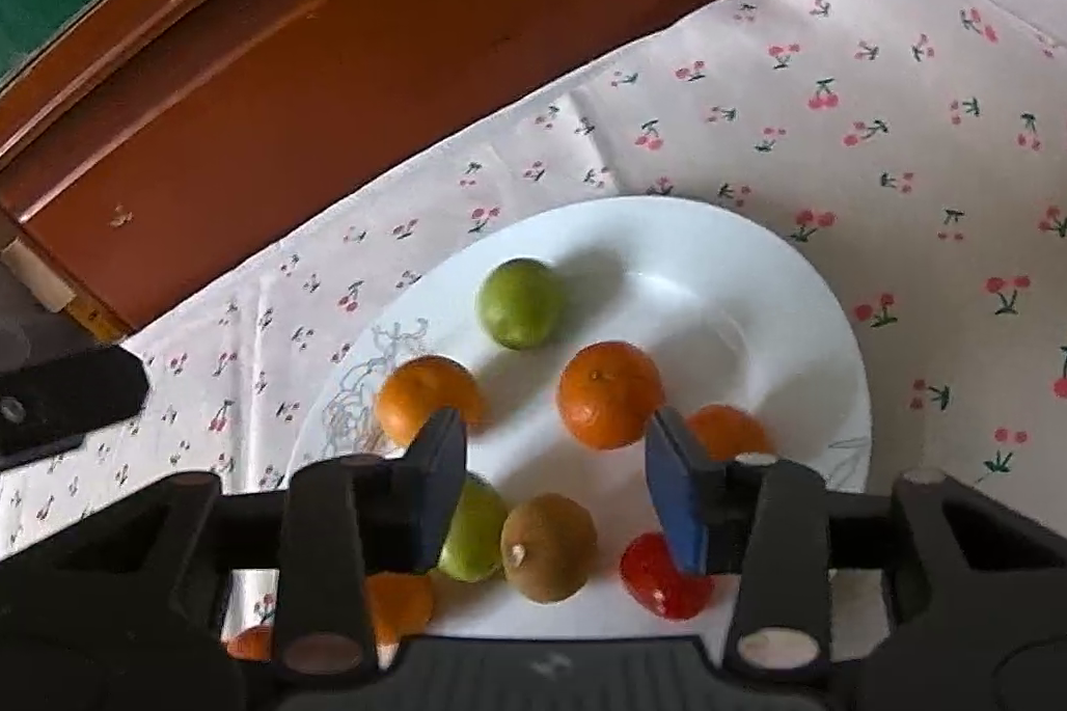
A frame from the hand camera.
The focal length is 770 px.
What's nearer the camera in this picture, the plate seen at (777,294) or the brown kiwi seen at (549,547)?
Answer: That's the brown kiwi.
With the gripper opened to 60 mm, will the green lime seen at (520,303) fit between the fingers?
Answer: Yep
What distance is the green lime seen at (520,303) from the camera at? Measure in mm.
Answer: Estimated at 270 mm.
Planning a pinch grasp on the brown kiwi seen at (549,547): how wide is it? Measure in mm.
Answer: 27 mm wide.
